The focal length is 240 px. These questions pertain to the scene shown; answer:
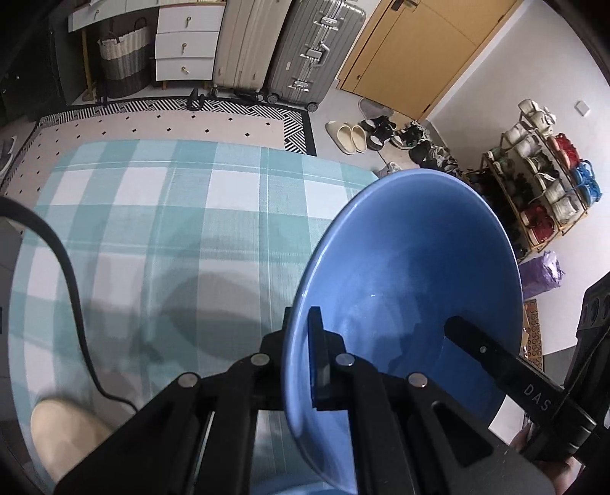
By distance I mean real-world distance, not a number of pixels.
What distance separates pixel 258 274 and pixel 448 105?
228.8 cm

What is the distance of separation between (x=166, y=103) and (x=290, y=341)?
1409 mm

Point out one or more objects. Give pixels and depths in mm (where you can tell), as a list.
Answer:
- teal-and-white checked cloth [160,213]: 276 mm
- cream round plate [65,430]

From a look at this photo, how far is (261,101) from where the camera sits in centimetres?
112.9

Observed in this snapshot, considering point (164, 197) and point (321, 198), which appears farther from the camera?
point (321, 198)

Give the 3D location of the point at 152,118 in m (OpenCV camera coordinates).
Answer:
(-0.763, -0.677, 0.858)

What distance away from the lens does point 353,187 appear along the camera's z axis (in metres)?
0.411

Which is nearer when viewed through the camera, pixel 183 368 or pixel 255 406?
pixel 255 406

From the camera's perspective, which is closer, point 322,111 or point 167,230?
point 167,230

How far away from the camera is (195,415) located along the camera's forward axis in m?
0.054

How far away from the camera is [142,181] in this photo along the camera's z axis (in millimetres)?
282

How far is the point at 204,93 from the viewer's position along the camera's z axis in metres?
1.027

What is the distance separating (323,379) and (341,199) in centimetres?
35.1

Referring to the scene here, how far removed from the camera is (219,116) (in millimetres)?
989

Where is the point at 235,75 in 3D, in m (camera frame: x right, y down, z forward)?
(-0.366, -0.960, 0.964)

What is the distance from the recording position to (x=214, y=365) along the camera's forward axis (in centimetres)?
23.0

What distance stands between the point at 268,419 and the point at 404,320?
0.196 meters

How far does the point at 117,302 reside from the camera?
0.701 ft
